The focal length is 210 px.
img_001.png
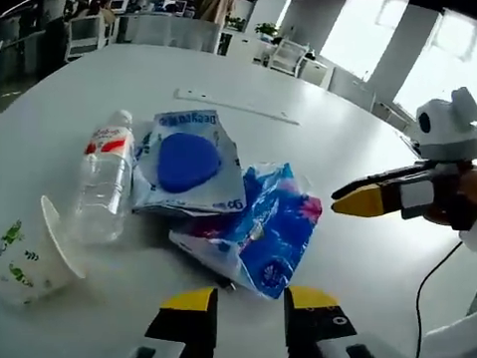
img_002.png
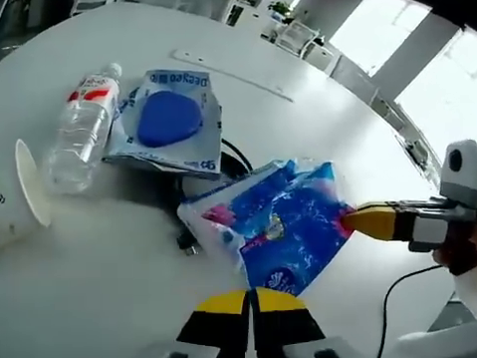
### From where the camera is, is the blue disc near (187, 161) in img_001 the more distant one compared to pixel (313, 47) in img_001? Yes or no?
no

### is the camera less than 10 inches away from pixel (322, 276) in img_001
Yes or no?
yes

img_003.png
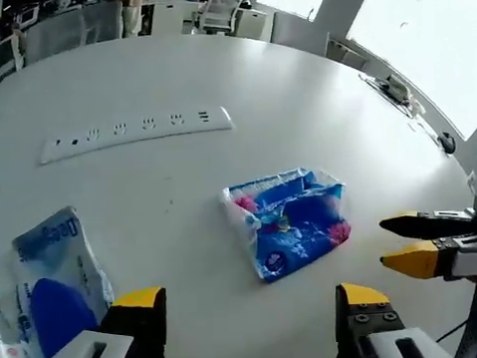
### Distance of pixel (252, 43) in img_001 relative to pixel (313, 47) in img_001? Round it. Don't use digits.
eighty-four inches

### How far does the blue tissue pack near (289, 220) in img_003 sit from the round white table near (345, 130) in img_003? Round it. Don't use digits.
twelve inches

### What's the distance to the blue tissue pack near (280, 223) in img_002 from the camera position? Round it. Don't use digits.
six inches

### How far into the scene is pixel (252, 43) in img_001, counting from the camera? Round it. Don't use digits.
one hundred five inches

